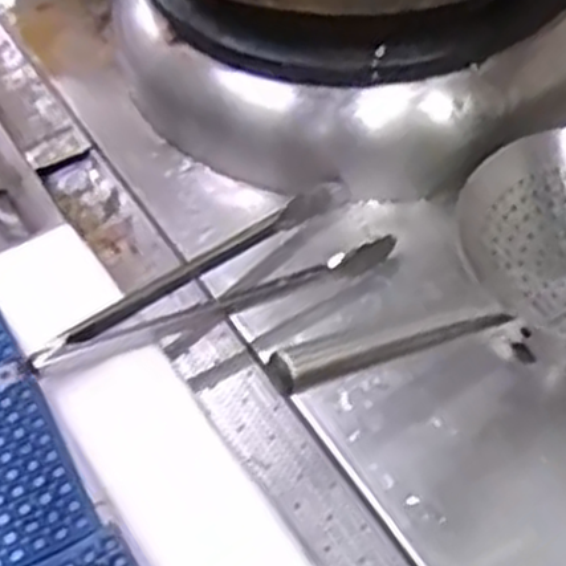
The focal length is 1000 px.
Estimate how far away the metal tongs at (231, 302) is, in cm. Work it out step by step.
Edges: (20, 362), (395, 242)
Real span ≈ 33.9 cm
Span in the image = sqrt((395 - 20)^2 + (362 - 242)^2) = 394 px
Depth = focal length * real span / span in the image = 1000 * 33.9 / 394 = 86.0 cm
